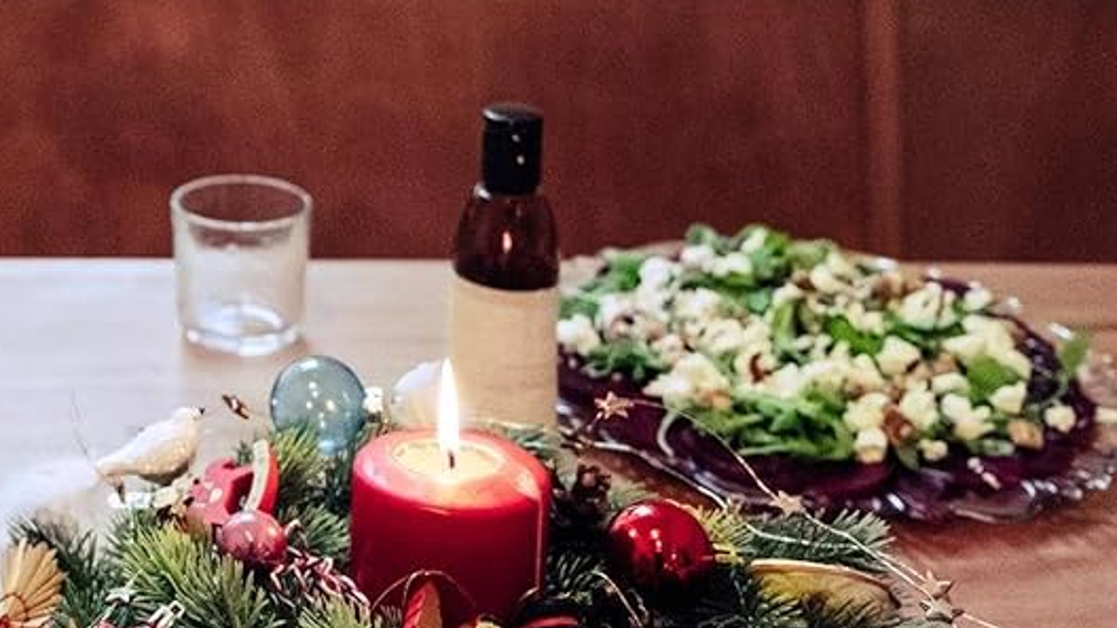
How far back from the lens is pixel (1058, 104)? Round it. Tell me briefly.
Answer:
Maybe 2.7 m.
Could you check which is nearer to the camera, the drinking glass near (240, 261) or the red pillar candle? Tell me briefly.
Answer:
It's the red pillar candle.
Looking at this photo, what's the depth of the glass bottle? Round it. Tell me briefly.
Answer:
The depth is 1.6 m.
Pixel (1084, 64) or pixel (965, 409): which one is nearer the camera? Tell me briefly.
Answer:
Pixel (965, 409).
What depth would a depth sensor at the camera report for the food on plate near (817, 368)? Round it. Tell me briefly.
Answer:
Around 1.7 m.
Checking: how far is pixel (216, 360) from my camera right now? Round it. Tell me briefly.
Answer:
Its depth is about 1.8 m.
